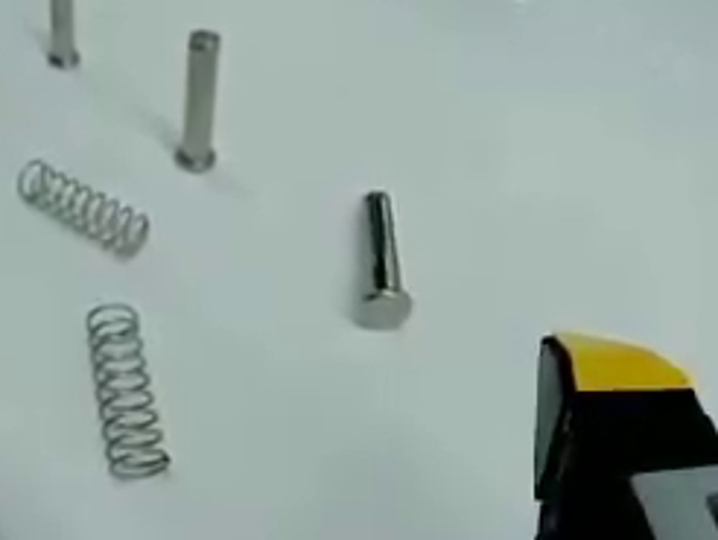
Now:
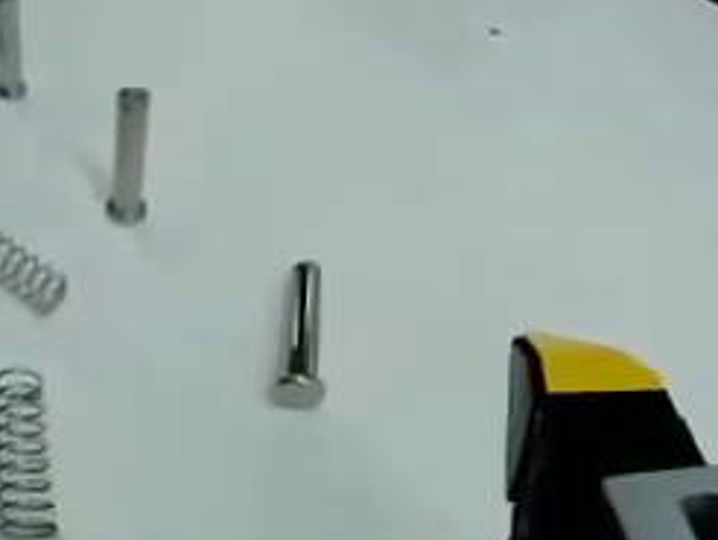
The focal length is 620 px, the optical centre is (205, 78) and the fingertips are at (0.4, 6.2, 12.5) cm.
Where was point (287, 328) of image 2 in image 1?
[366, 251]
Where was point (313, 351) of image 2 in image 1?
[395, 268]
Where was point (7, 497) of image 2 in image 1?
[114, 434]
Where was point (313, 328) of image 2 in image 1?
[392, 248]
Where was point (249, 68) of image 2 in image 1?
[290, 31]
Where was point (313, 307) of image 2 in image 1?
[390, 230]
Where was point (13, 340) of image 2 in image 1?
[98, 282]
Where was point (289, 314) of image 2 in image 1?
[366, 239]
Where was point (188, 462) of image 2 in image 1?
[287, 385]
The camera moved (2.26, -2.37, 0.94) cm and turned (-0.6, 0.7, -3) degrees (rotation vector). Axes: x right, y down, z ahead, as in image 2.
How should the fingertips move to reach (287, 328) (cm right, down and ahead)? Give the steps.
In image 1: (366, 251)
Lens distortion: too large to triangulate
Estimated depth ≈ 20.4 cm
Right of the camera ≈ 2.9 cm
Down from the camera ≈ 8.8 cm
Offset = (right, down, depth) - fingertips = (2.9, 8.8, 20.4) - (0.4, 6.2, 12.5) = (2.5, 2.6, 7.9) cm
Between the fingers? no
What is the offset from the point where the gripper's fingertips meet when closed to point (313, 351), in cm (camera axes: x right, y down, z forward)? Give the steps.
In image 1: (395, 268)
Lens distortion: too large to triangulate
Estimated depth ≈ 18.8 cm
Right of the camera ≈ 3.6 cm
Down from the camera ≈ 9.0 cm
Offset = (right, down, depth) - fingertips = (3.6, 9.0, 18.8) - (0.4, 6.2, 12.5) = (3.2, 2.8, 6.3) cm
Between the fingers? no
